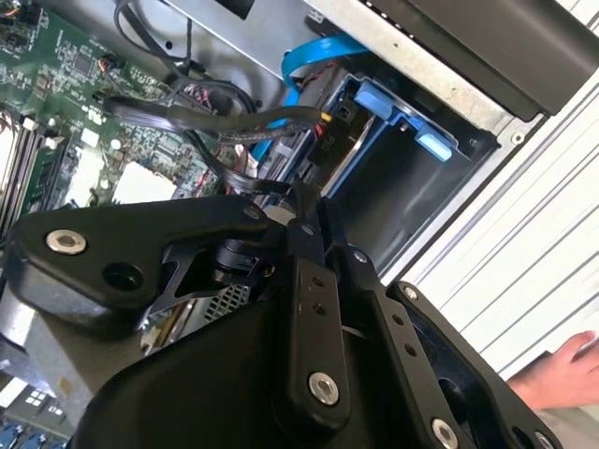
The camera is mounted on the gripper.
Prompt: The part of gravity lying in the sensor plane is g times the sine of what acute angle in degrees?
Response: About 27°.

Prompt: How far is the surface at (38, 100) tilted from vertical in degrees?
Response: About 87°.

